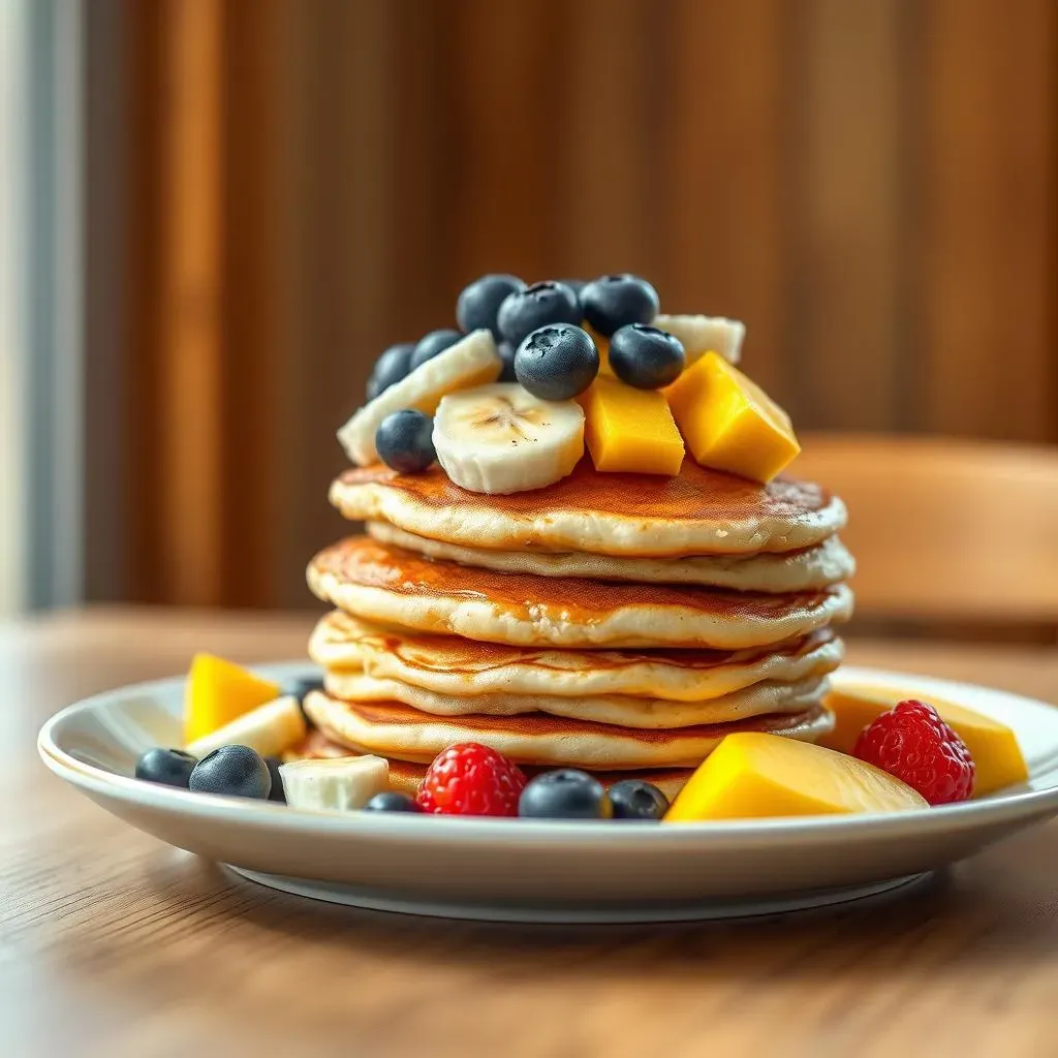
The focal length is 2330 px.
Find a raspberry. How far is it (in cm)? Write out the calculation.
Location: (920, 751)
Opposite edges: (873, 722), (972, 787)
Apparent size = sqrt((972 - 873)^2 + (787 - 722)^2) = 118 px
True size: about 2.3 cm
Distance from the camera = focal length * true size / apparent size = 2330 * 2.3 / 118 = 45.4 cm
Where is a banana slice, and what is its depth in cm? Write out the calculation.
Location: (423, 391)
Opposite edges: (342, 445), (494, 342)
Apparent size = sqrt((494 - 342)^2 + (445 - 342)^2) = 184 px
True size: about 3.8 cm
Distance from the camera = focal length * true size / apparent size = 2330 * 3.8 / 184 = 48.1 cm
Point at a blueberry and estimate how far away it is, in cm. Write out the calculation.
Location: (564, 797)
Opposite edges: (521, 797), (609, 798)
Apparent size = sqrt((609 - 521)^2 + (798 - 797)^2) = 88 px
True size: about 1.5 cm
Distance from the camera = focal length * true size / apparent size = 2330 * 1.5 / 88 = 39.7 cm
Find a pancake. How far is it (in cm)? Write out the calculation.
Location: (558, 604)
Opposite edges: (308, 579), (845, 617)
Apparent size = sqrt((845 - 308)^2 + (617 - 579)^2) = 538 px
True size: about 10.2 cm
Distance from the camera = focal length * true size / apparent size = 2330 * 10.2 / 538 = 44.2 cm
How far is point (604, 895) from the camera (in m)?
0.37
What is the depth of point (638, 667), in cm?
43.3
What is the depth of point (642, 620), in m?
0.43
